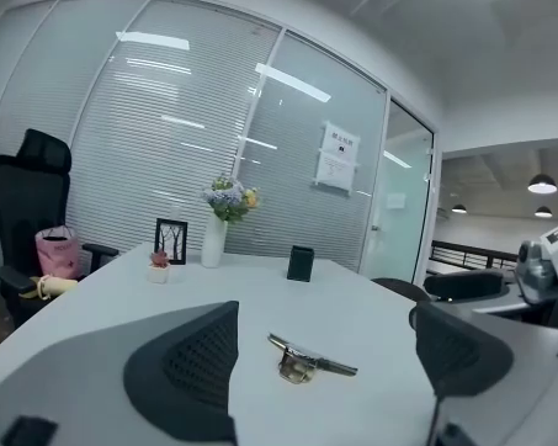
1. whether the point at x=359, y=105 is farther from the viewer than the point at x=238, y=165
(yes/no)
yes
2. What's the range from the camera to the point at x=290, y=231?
1.23 m
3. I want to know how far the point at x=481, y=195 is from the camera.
2.92 m
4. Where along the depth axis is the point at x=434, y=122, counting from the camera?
1.53 m
